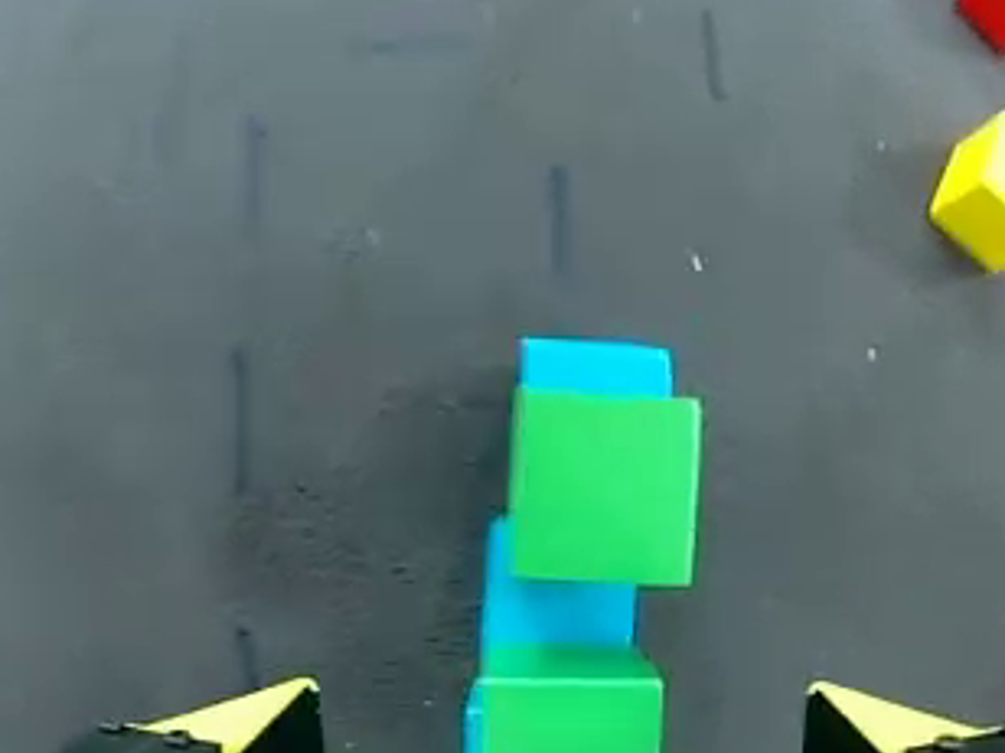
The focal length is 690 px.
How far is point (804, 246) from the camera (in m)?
0.175
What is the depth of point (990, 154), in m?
0.152
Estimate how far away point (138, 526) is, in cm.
15.9
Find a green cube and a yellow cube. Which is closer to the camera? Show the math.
Green cube: pixel (605, 477), depth: about 10.9 cm
Yellow cube: pixel (1003, 190), depth: about 15.0 cm
Comparison: 10.9 < 15.0
Closer to the camera: green cube
